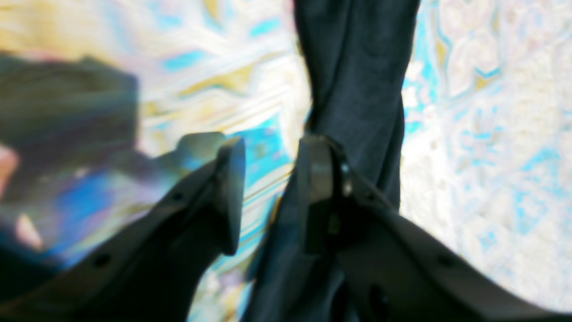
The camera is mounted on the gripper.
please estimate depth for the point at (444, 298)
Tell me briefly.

The point at (444, 298) sits about 2.1 inches away.

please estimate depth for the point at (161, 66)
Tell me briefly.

The point at (161, 66) sits about 4.5 inches away.

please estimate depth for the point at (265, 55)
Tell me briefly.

The point at (265, 55) sits about 5.3 inches away.

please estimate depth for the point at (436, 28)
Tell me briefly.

The point at (436, 28) sits about 7.4 inches away.

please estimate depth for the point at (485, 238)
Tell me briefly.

The point at (485, 238) sits about 9.7 inches away.

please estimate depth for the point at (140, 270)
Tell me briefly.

The point at (140, 270) sits about 2.3 inches away.

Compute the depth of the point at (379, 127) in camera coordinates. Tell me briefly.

The camera is 6.8 inches from the point at (379, 127).

